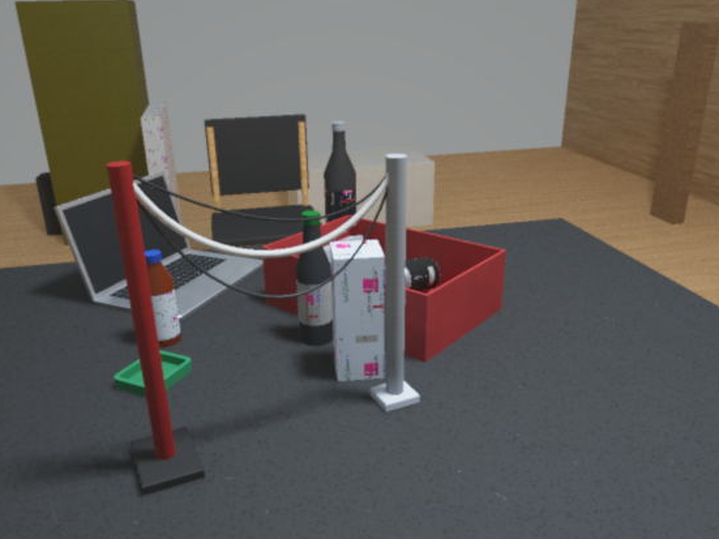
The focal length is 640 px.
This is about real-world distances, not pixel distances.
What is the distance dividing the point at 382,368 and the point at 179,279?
0.575 m

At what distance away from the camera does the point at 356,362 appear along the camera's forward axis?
0.994m

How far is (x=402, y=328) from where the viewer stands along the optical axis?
2.958 ft

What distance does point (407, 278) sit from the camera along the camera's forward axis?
118.7 cm

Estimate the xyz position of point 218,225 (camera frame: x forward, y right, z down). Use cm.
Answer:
(259.4, -57.2, -17.9)

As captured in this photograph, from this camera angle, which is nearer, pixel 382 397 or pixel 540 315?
pixel 382 397

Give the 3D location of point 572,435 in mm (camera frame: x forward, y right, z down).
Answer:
(870, 287, 224)

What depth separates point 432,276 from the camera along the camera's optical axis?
125.5 cm

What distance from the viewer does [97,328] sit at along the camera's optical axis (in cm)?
118.8

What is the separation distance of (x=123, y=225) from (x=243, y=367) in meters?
0.420

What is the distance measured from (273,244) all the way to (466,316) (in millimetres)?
398

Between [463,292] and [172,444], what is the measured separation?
544mm

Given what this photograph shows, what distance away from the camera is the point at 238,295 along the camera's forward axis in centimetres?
131.9

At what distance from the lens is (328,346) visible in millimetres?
1110

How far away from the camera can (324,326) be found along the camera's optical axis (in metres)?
1.104

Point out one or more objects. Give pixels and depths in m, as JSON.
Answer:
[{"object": "box", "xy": [358, 309], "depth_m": 0.961}, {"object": "bottle", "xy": [309, 277], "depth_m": 1.065}, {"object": "laptop", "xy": [105, 257], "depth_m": 1.315}]

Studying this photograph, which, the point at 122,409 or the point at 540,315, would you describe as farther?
the point at 540,315

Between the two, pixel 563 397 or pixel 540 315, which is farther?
pixel 540 315
